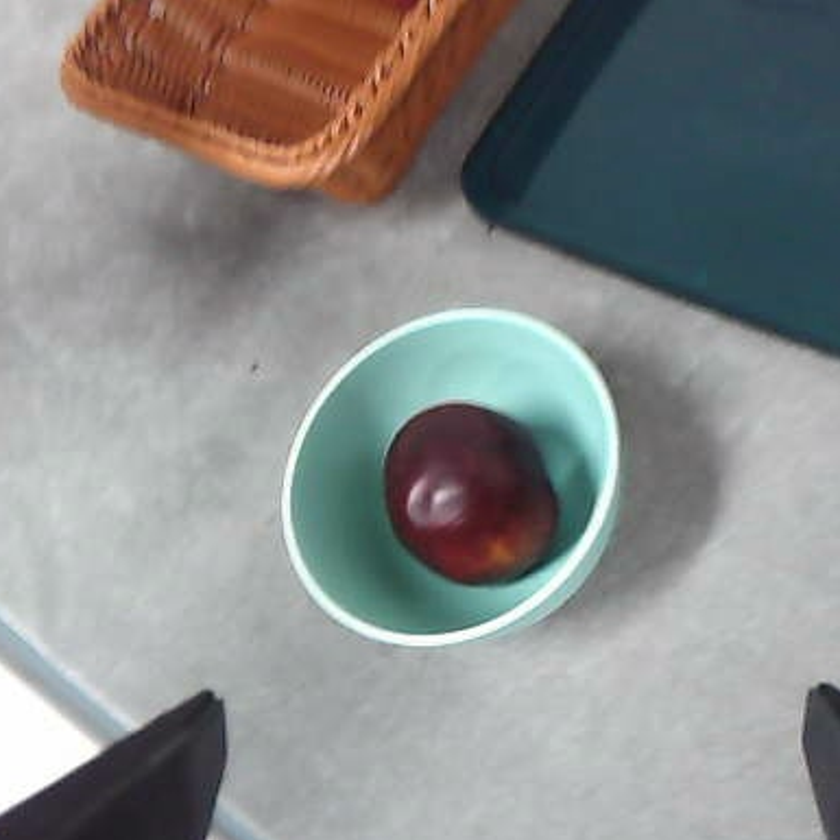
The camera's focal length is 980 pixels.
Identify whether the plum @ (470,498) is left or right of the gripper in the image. left
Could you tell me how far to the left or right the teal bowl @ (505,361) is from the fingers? left: 0.004 meters
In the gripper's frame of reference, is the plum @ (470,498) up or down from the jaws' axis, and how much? down: 0.048 meters
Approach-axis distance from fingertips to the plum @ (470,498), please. 0.192 meters
